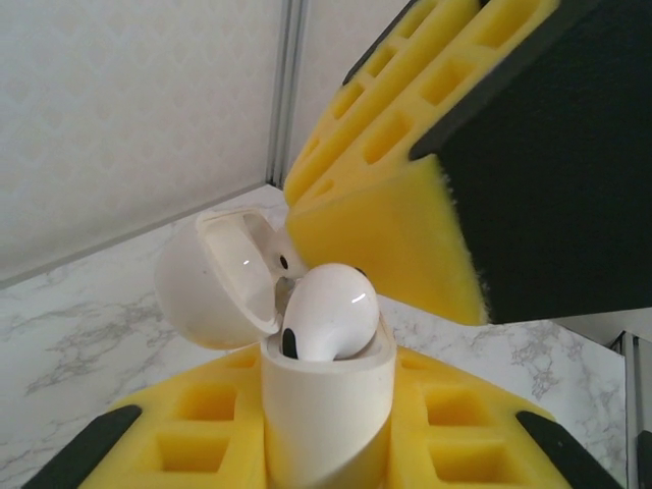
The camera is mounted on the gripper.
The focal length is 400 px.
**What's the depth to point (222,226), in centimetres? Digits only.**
6.4

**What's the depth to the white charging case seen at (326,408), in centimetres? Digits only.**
5.2

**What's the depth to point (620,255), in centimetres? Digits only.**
6.0

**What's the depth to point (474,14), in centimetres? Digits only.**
8.1

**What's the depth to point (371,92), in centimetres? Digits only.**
8.7

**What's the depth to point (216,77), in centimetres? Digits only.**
67.1

